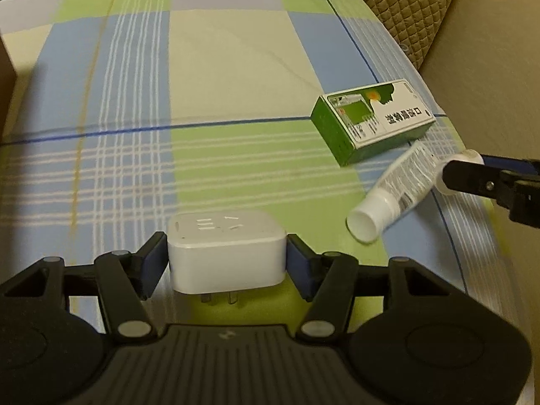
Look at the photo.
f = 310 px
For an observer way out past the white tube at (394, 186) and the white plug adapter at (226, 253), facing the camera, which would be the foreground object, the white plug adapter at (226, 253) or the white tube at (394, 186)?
the white tube
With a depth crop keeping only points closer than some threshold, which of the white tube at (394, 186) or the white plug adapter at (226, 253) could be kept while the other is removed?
the white plug adapter
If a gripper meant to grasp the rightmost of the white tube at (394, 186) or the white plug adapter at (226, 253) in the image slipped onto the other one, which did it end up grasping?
the white plug adapter
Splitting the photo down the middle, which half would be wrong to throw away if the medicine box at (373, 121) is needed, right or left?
right
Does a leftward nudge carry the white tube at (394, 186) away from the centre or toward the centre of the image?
toward the centre
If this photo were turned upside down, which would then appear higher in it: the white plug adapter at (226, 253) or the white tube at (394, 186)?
the white plug adapter
